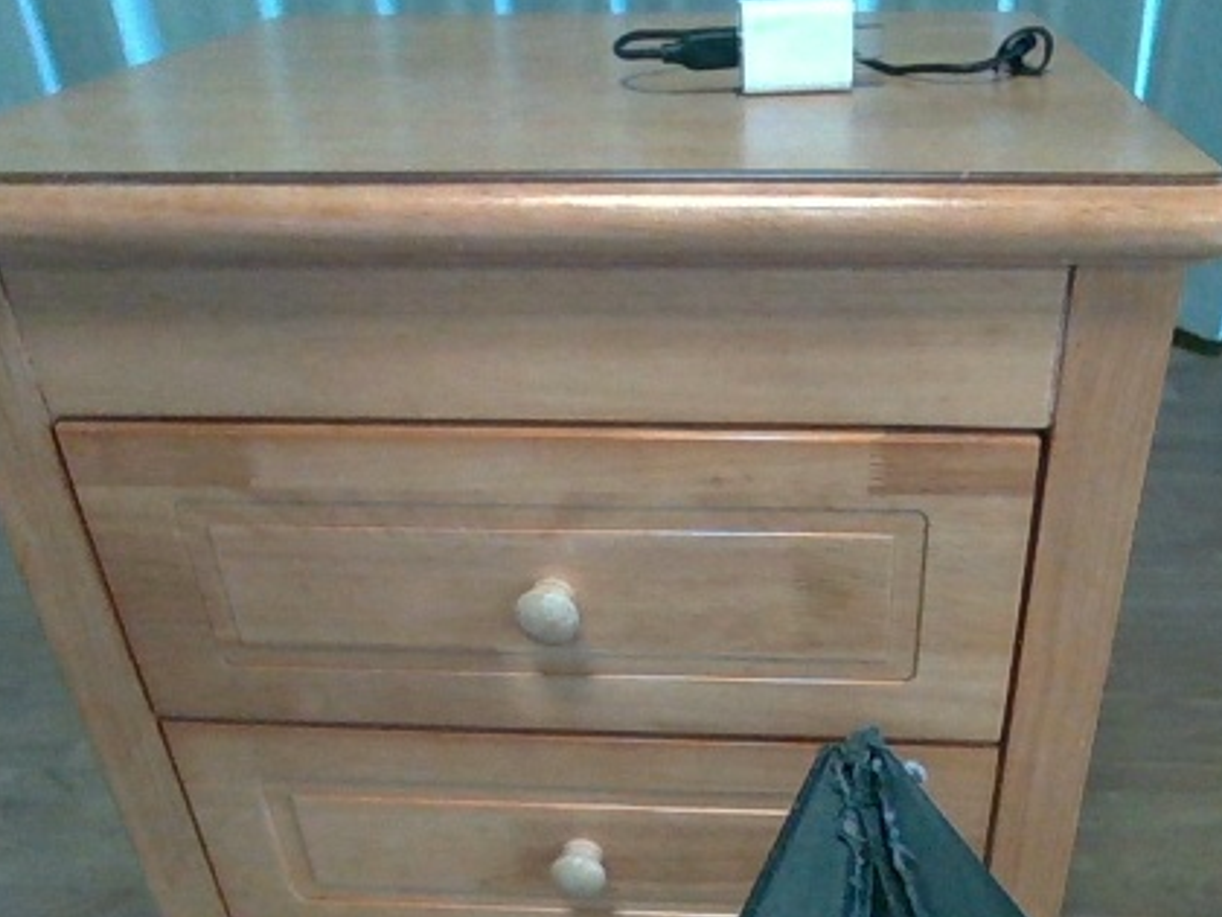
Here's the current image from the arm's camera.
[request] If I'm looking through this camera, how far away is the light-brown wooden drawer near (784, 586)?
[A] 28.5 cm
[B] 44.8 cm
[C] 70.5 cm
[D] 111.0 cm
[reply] [B] 44.8 cm
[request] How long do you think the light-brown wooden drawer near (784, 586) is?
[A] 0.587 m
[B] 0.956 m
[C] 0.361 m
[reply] [C] 0.361 m
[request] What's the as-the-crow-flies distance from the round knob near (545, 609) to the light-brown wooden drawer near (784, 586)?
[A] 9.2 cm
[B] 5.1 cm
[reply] [A] 9.2 cm
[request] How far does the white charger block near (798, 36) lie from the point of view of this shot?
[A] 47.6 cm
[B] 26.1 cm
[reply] [A] 47.6 cm
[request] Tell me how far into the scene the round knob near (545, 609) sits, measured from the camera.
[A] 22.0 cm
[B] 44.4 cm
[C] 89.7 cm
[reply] [B] 44.4 cm
